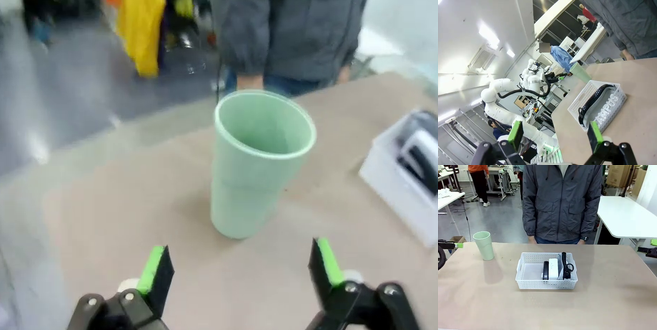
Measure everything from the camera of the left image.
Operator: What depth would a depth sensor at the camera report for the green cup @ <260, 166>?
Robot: Roughly 20 cm
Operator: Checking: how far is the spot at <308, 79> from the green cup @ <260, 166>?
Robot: Roughly 49 cm
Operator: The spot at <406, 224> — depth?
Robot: Roughly 35 cm
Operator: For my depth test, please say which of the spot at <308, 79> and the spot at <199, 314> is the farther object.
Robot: The spot at <308, 79>
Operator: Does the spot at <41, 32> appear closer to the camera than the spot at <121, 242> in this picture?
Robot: No
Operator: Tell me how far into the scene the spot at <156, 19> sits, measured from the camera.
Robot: Roughly 151 cm
